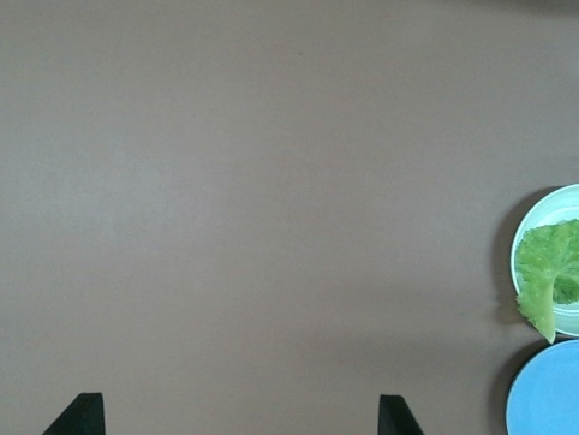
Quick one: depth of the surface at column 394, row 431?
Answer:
I'd say 12.6 cm.
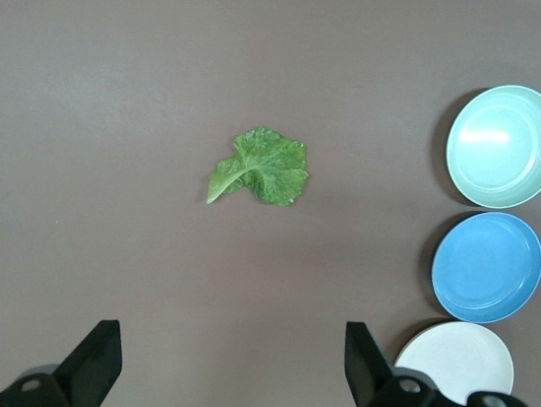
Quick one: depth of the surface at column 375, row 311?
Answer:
I'd say 68.4 cm.
